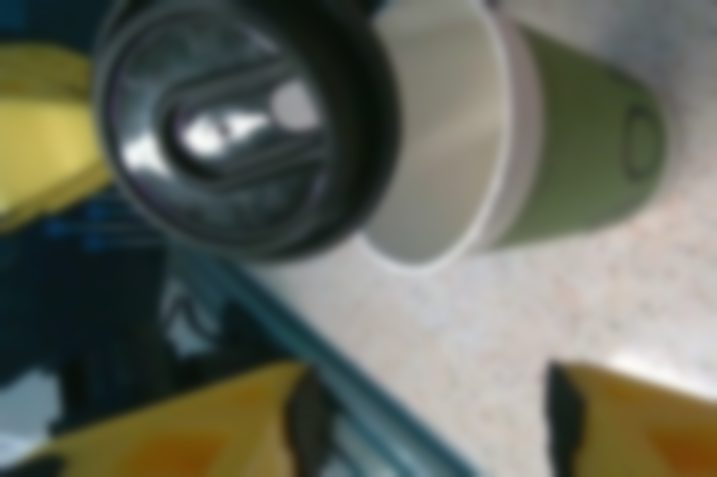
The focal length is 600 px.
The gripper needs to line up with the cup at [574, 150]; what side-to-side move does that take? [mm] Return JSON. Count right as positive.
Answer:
{"right_mm": 42}
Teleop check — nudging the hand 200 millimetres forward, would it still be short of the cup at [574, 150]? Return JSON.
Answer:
{"estimate": false}
